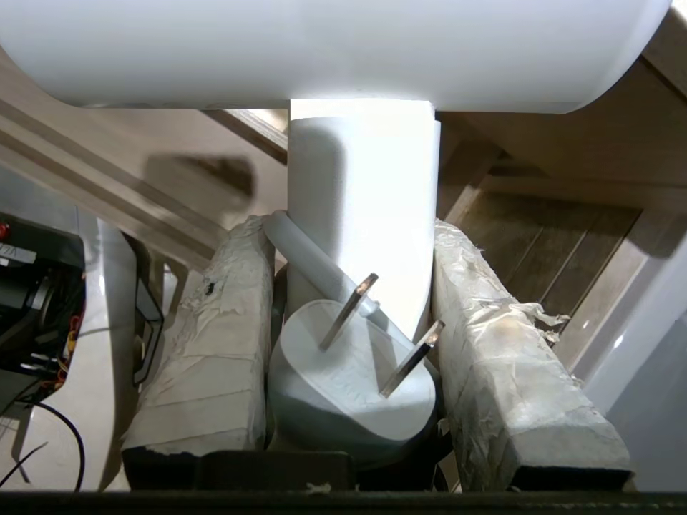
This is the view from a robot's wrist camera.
What's the camera depth reading for the point at 579,149?
1. 514 millimeters
2. 124 millimeters
3. 1044 millimeters
4. 253 millimeters
1

Between the point at 10,409 and the point at 679,28, how far is it?
1. 1081 millimeters
2. 579 millimeters
3. 310 millimeters
1

Which is at a greater distance from the camera, the point at 535,179 or the point at 679,28?
1. the point at 679,28
2. the point at 535,179
2

What's the depth of the point at 668,356 in this frame?
1. 334 millimeters
2. 593 millimeters
2

Camera-to-point at 10,409 range?
1. 2604 millimeters
2. 827 millimeters
3. 1468 millimeters
2

Guess how far the point at 654,66 is from the lens.
1. 556 millimeters
2. 312 millimeters
2

